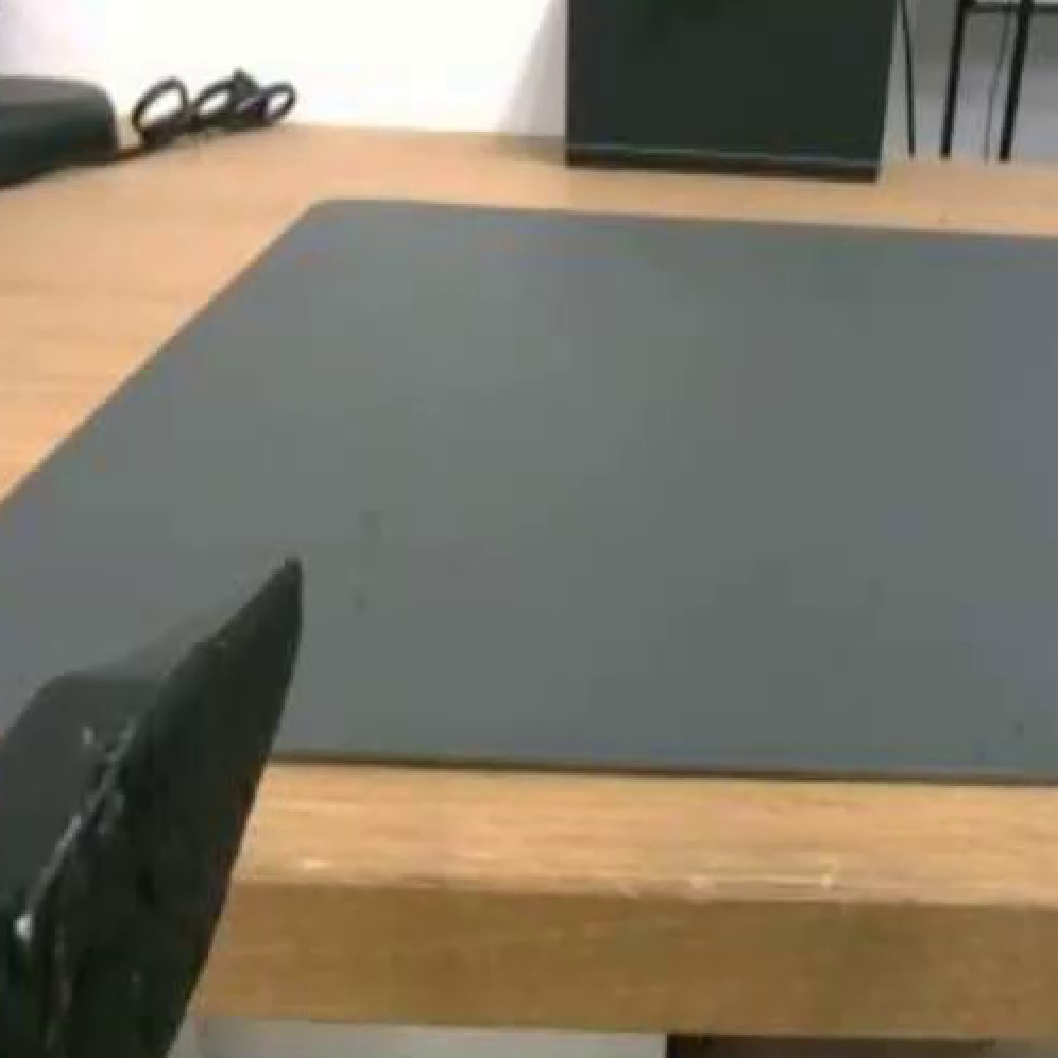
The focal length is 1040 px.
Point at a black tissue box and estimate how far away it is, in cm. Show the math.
Location: (712, 64)
Edge pixels: (567, 55), (890, 72)
Size in the image = √((890 − 567)² + (72 − 55)²) = 323 px
True size ≈ 19.5 cm
Depth = focal length × true size / size in the image = 1040 × 19.5 / 323 = 62.8 cm
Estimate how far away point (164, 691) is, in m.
0.10
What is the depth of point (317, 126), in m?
0.74
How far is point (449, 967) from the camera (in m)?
0.17
